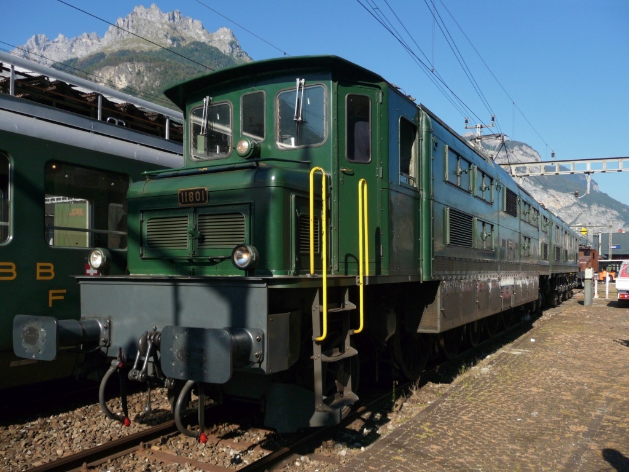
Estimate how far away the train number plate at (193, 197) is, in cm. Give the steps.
Opposite edges: (178, 198), (208, 195)
Real size ≈ 28.1 cm
Size in the image = √((208 − 178)² + (198 − 195)²) = 30 px
Focal length ≈ 510 px
Distance = focal length × real size ÷ size in the image = 510 × 28.1 ÷ 30 = 477.7 cm
